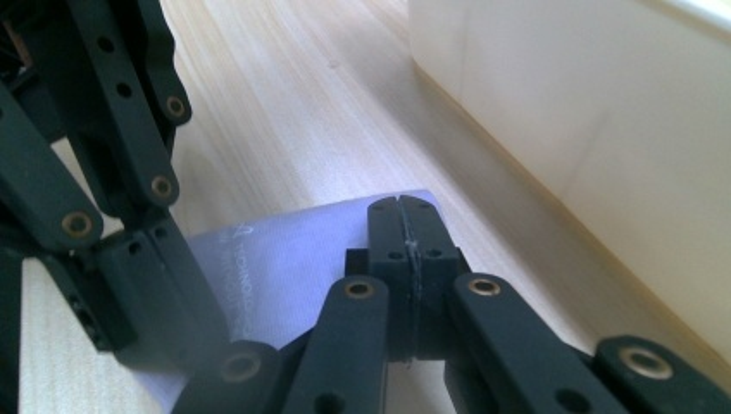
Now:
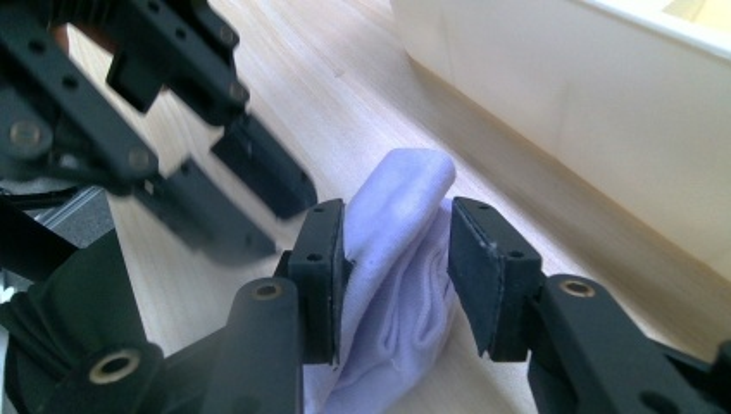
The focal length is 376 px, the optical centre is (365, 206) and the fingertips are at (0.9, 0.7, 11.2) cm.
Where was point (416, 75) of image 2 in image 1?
[418, 83]
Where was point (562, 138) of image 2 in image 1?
[577, 179]
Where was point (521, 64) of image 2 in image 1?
[550, 84]
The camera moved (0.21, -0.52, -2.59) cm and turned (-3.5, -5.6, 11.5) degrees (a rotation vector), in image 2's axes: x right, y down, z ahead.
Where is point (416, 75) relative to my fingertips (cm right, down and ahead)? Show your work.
Match in image 1: (418, 83)
Lens distortion: small
Without the rotation = (418, 83) rotated by (3.5, 5.6, -11.5) degrees = (428, 43)
Parallax in y = 43 - 75 = -32 px
Pixels from centre = 43 - 206 = -163 px
Depth = (focal length · move down - pixels from centre · move ahead) / parallax = (376 · (-0.52) - (-163) · (-2.59)) / (-32) = (-195.52 - 422.17) / (-32) = -617.69 / (-32) = 19.3 cm
Right of the camera = (x - centre x) · depth / focal length = (416 - 365) · 19.3 / 376 = 2.6 cm
Down from the camera = (y - centre y) · depth / focal length = (75 - 206) · 19.3 / 376 = -6.7 cm
From the fingertips = (right, down, depth) - fingertips = (2.6, -6.7, 19.3) - (0.9, 0.7, 11.2) = (1.7, -7.4, 8.1) cm
If I closed now, would that point be between the fingertips? no
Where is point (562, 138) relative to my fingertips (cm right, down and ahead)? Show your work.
Match in image 1: (577, 179)
Lens distortion: small
Without the rotation = (577, 179) rotated by (3.5, 5.6, -11.5) degrees = (618, 105)
Parallax in x = 618 - 562 = 56 px
Pixels from centre = 618 - 365 = 253 px
Depth = (focal length · move right - pixels from centre · move ahead) / parallax = (376 · 0.21 - 253 · (-2.59)) / 56 = (78.96 - (-655.27)) / 56 = 734.23 / 56 = 13.1 cm
Right of the camera = (x - centre x) · depth / focal length = (562 - 365) · 13.1 / 376 = 6.9 cm
Down from the camera = (y - centre y) · depth / focal length = (138 - 206) · 13.1 / 376 = -2.4 cm
From the fingertips = (right, down, depth) - fingertips = (6.9, -2.4, 13.1) - (0.9, 0.7, 11.2) = (6.0, -3.1, 1.9) cm
If I closed now, would that point be between the fingertips? no
